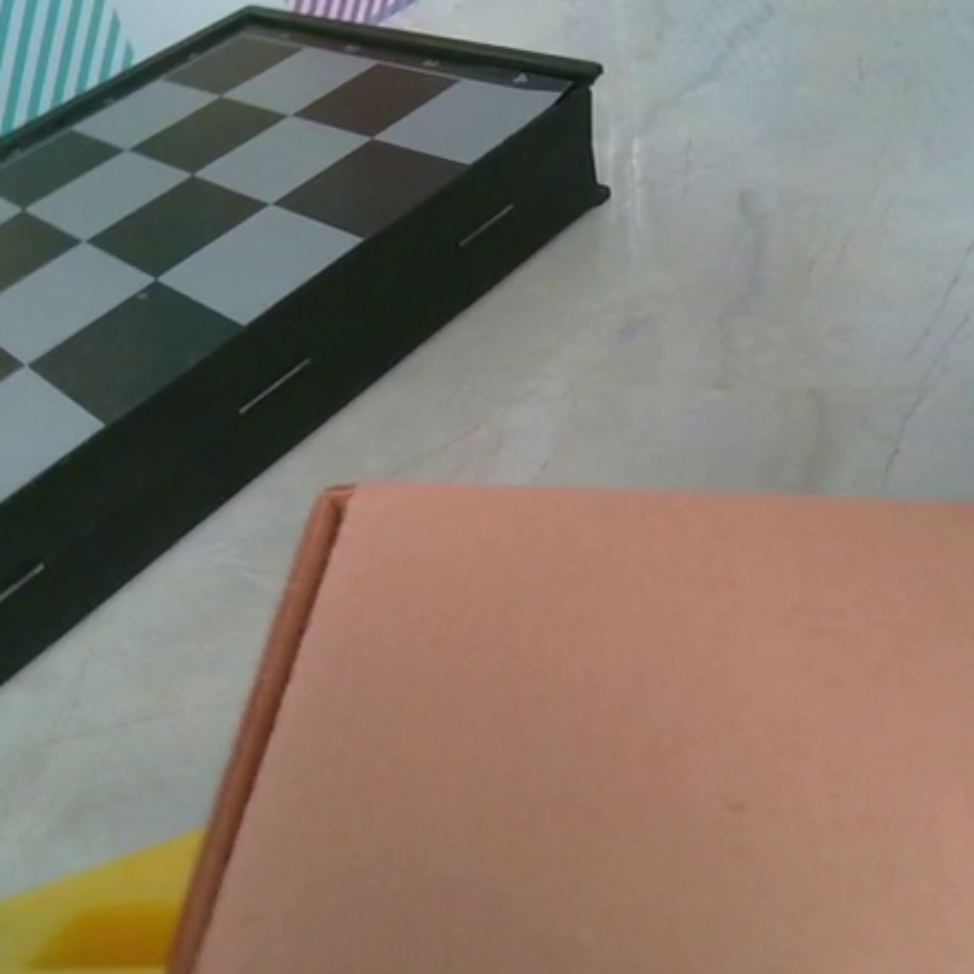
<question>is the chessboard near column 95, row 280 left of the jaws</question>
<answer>yes</answer>
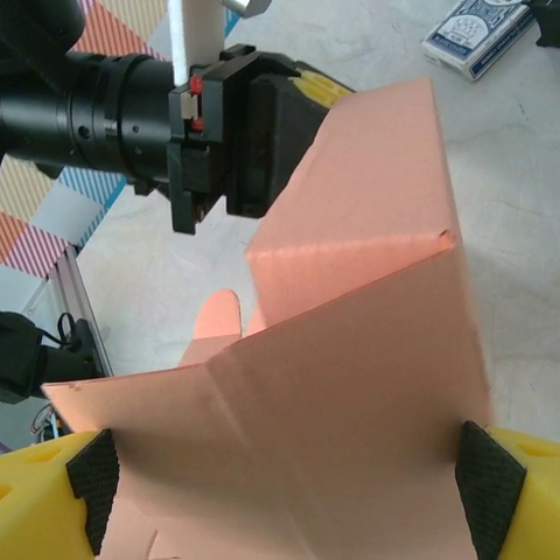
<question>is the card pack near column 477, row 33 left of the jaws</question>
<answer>no</answer>
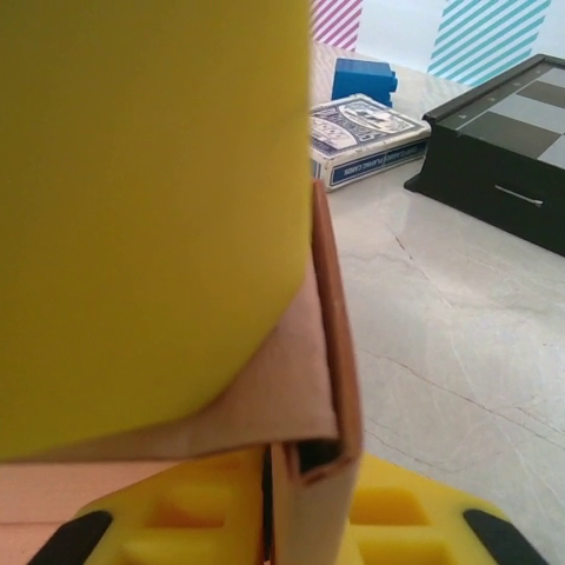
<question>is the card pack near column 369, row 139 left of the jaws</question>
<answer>no</answer>
